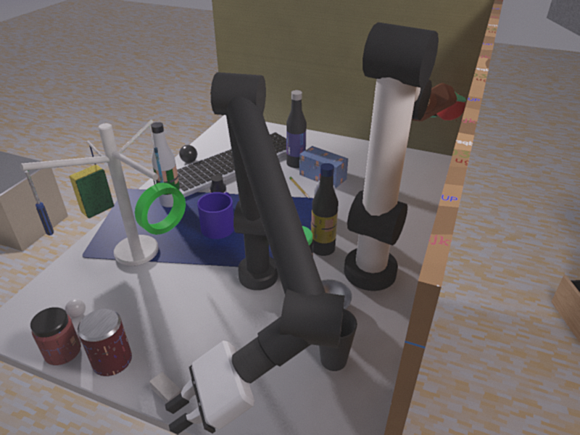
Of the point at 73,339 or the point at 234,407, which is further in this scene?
the point at 73,339

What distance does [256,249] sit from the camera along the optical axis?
40.20 inches

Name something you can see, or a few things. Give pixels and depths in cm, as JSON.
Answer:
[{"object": "sponge", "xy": [92, 191], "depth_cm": 108.9}, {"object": "screwdriver", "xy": [40, 209], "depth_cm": 93.9}, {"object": "bottle", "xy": [325, 213], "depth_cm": 108.7}, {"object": "can", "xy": [105, 342], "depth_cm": 84.5}]

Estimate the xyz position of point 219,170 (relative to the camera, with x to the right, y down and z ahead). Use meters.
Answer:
(-0.210, -0.141, 1.442)

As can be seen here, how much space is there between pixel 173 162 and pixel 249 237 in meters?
0.38

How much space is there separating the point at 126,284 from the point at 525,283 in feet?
5.78

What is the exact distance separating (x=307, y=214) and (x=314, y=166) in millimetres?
178

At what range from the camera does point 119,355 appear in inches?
34.72

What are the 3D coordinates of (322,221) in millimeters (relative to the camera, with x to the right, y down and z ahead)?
(73, 9, 1102)

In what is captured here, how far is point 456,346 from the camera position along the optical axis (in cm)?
187.6

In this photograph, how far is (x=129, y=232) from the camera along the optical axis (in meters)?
1.12

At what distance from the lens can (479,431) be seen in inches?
63.14

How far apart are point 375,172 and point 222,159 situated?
2.232 ft

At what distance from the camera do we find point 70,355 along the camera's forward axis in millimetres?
917

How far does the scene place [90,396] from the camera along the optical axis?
0.89 m

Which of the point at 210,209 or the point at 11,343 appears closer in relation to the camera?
the point at 11,343

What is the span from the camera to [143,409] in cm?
84.8

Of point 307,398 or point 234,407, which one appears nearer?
point 234,407
